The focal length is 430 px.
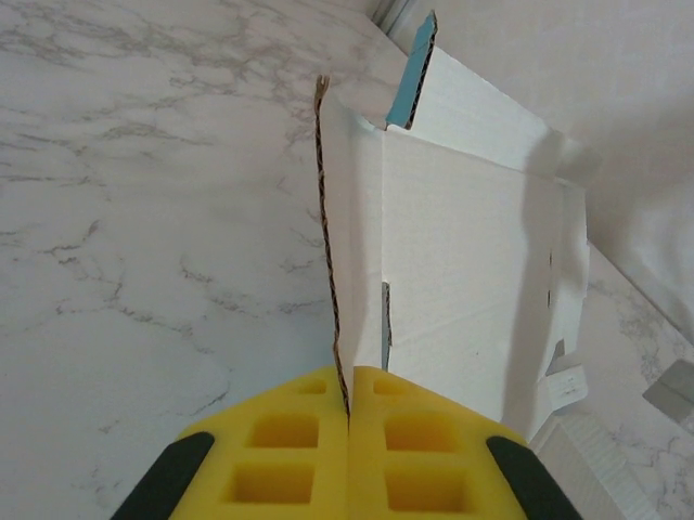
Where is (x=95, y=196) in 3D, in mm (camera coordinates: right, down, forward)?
(-122, -30, 207)

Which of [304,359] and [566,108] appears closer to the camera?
[304,359]

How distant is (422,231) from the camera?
130 millimetres

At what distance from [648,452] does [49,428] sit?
387 millimetres

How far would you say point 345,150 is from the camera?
10.1 cm

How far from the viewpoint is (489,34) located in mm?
614

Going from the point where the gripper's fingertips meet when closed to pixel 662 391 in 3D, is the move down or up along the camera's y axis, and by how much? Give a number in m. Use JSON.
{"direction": "down", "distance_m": 0.024}

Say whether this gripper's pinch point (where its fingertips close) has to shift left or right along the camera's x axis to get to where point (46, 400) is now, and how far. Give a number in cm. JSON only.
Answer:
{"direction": "left", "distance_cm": 10.5}

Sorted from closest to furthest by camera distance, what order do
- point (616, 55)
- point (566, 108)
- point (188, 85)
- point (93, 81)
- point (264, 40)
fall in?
point (93, 81), point (188, 85), point (264, 40), point (616, 55), point (566, 108)

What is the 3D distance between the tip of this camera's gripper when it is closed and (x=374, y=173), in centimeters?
5.4

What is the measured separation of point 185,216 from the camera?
0.229 metres

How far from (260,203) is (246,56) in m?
0.186

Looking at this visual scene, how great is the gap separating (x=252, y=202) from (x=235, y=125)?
0.077 meters

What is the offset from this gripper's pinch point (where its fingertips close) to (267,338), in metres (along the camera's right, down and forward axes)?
(-0.039, 0.010, 0.113)

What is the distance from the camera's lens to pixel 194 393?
17.3cm

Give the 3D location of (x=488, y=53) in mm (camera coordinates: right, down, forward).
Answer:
(211, -302, 622)

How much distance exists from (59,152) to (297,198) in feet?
0.447

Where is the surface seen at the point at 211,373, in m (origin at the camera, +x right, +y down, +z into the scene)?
(-0.058, 0.050, 0.183)

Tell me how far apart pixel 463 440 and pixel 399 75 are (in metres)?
0.581

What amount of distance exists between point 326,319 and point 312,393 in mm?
159

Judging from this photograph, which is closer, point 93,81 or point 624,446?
point 93,81

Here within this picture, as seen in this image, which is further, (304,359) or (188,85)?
(188,85)

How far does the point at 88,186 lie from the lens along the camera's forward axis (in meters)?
0.208

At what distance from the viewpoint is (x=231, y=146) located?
0.286m

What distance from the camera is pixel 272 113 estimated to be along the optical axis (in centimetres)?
34.0

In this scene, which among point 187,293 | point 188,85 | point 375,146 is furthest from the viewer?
point 188,85

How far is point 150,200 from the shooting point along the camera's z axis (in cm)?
22.2
